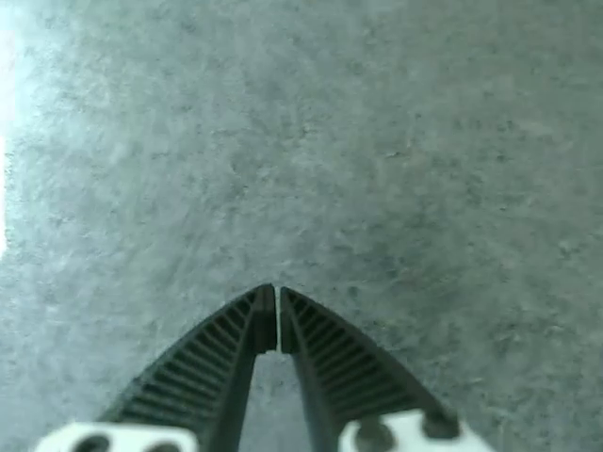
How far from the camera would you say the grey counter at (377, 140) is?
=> The grey counter at (377, 140) sits about 31.0 cm away.
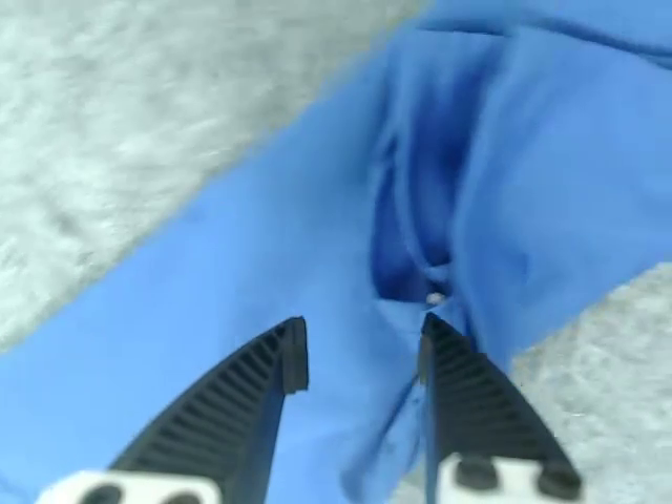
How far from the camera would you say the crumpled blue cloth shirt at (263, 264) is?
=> The crumpled blue cloth shirt at (263, 264) sits about 18.0 cm away.
